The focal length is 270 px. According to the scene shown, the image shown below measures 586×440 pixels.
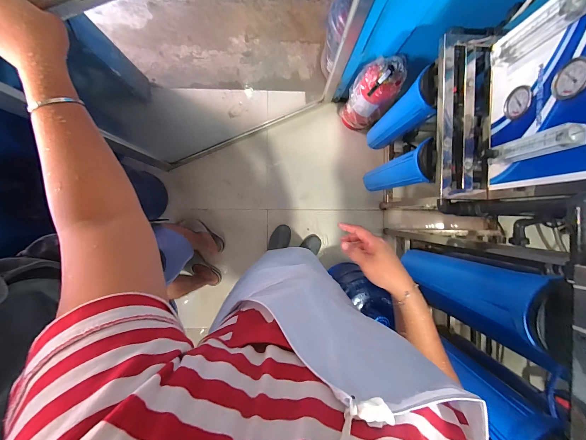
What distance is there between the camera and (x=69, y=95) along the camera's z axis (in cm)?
33.0

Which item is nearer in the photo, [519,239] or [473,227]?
[519,239]

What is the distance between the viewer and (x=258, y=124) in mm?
1371

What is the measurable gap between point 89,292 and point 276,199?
45.61 inches

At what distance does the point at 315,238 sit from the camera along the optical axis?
1372 mm

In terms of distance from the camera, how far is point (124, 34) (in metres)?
1.38

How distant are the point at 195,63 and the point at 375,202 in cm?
118.4

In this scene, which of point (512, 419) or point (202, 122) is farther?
point (202, 122)

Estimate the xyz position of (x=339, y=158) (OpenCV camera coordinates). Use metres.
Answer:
(0.242, -0.315, 1.395)

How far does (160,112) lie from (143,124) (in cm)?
9.5

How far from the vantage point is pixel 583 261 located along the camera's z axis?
1.312ft

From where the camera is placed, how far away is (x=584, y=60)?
0.46 m

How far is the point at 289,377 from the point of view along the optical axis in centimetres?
19.9

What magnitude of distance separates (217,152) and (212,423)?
1.30m

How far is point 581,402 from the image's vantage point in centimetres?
37.6

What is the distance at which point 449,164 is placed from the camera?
2.186ft

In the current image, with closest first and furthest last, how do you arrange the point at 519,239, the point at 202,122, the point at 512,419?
the point at 512,419 → the point at 519,239 → the point at 202,122

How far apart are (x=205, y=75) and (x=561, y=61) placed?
1390 mm

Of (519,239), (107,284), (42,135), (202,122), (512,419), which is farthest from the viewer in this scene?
(202,122)

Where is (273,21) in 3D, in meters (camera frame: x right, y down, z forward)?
(-0.099, -1.021, 1.394)

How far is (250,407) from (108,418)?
7.7cm

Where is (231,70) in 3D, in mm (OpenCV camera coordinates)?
(-321, -775, 1407)

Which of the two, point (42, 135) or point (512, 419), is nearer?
point (42, 135)
